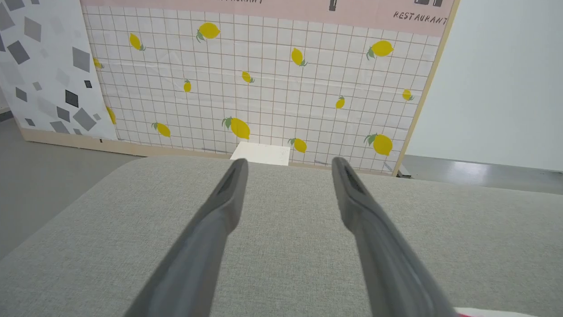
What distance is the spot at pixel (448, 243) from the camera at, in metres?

0.28

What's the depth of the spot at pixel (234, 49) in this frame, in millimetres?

744

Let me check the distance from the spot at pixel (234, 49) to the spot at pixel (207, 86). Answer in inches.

7

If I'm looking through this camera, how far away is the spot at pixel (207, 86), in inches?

32

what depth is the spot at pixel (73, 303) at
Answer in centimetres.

19

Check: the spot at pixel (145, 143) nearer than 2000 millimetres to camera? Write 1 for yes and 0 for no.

1

